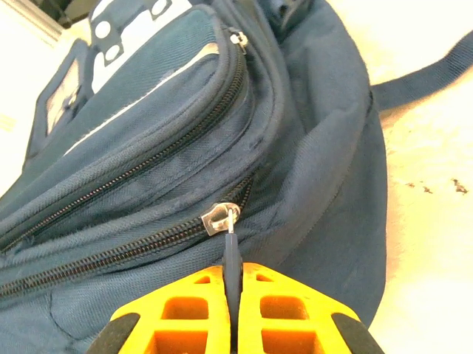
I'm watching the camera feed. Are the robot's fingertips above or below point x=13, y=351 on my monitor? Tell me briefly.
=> In the picture, the robot's fingertips are above point x=13, y=351.
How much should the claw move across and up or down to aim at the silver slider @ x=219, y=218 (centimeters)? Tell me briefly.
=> About 1 cm left and 1 cm up.
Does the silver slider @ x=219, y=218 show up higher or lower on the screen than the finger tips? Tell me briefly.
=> The silver slider @ x=219, y=218 is higher in the image.
